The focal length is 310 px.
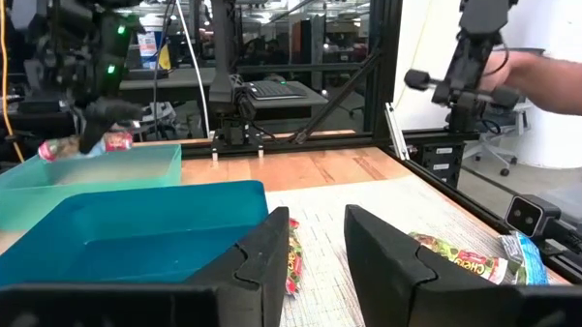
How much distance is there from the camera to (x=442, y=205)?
1.790ft

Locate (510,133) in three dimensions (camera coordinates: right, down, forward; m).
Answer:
(2.251, -0.312, 3.191)

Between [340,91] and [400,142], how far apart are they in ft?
0.660

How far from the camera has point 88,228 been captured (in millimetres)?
422

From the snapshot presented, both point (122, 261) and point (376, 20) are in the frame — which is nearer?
point (122, 261)

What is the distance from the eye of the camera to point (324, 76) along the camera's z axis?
361.3 centimetres

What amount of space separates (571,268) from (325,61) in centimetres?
350.5

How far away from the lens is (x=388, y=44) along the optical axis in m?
0.782

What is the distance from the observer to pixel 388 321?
70mm

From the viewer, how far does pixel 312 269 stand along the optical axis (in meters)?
0.391

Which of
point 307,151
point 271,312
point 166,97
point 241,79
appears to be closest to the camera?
point 271,312

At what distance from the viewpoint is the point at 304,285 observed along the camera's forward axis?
364 mm

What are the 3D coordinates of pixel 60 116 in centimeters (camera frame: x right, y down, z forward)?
(-131.0, -26.7, 176.0)

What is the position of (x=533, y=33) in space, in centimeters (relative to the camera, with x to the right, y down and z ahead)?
(227.0, -122.1, 292.7)

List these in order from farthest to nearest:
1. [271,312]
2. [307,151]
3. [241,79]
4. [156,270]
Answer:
[307,151] > [241,79] > [156,270] > [271,312]

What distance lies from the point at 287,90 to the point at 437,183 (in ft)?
2.692

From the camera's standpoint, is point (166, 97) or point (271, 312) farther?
point (166, 97)

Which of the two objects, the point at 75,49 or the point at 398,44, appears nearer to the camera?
the point at 75,49

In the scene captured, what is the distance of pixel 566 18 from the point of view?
271.1 cm

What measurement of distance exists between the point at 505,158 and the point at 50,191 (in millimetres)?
3823

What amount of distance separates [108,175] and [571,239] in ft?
2.531

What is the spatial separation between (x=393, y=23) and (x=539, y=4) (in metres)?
3.085

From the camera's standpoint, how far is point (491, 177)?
9.574 ft
